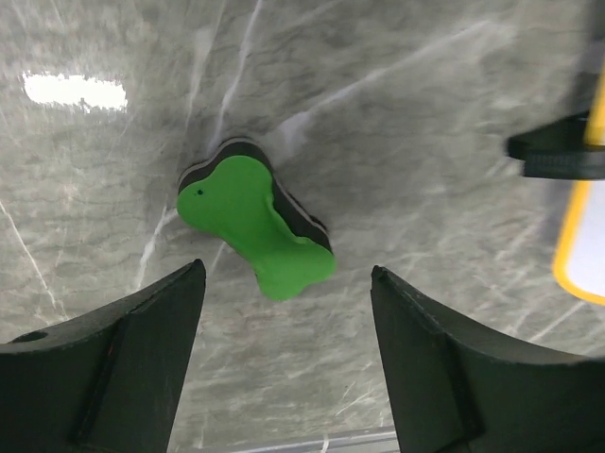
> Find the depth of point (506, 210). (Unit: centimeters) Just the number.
19.5
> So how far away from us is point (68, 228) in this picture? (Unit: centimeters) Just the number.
15.1
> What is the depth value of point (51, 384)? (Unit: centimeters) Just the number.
6.1
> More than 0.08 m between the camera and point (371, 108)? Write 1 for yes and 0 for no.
1
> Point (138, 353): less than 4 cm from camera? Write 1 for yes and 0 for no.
0
